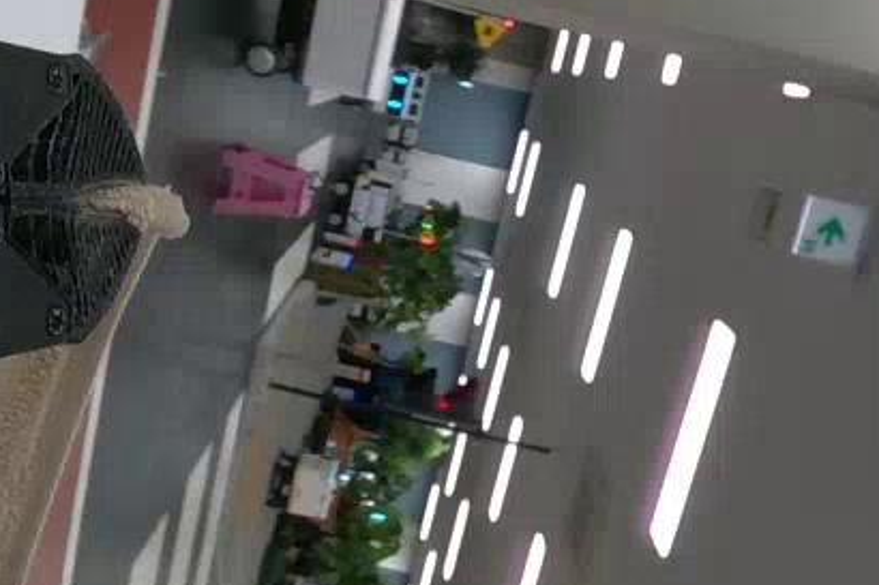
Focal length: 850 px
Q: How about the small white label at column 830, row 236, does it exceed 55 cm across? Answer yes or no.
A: no
